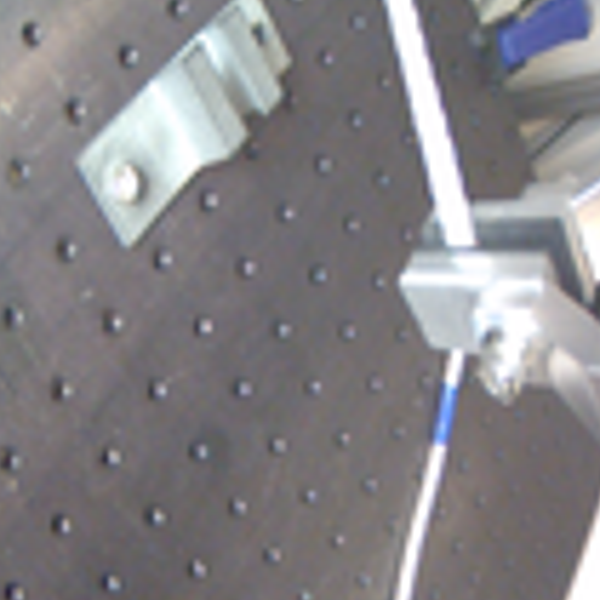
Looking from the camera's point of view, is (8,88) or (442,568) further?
(442,568)

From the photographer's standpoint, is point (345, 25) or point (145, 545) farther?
point (345, 25)

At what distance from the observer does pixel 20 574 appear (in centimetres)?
18.4

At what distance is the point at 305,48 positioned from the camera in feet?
0.809

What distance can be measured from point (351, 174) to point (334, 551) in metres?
0.126

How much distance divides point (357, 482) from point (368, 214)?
0.091 metres

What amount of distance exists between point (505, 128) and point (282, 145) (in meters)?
0.156

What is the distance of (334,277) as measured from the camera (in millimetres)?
258

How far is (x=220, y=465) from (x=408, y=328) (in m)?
0.107

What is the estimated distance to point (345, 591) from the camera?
0.882 feet

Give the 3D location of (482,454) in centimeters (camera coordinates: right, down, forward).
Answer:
(10.2, 6.5, 32.6)

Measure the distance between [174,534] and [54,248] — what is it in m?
0.090

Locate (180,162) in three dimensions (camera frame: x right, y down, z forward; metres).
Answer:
(-0.043, -0.037, 0.212)

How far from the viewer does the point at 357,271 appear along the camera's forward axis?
10.48 inches

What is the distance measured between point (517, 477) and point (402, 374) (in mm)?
117

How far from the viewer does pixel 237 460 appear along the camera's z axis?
0.233 meters

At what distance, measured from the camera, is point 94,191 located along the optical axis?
0.196 m

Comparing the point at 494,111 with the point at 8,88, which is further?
the point at 494,111

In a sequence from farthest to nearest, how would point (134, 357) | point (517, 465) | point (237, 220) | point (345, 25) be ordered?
point (517, 465)
point (345, 25)
point (237, 220)
point (134, 357)

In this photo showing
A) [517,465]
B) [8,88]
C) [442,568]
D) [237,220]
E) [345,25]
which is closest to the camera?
[8,88]

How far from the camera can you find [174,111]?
207 mm

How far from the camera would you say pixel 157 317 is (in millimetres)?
212

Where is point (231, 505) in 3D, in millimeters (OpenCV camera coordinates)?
(-27, 61, 234)
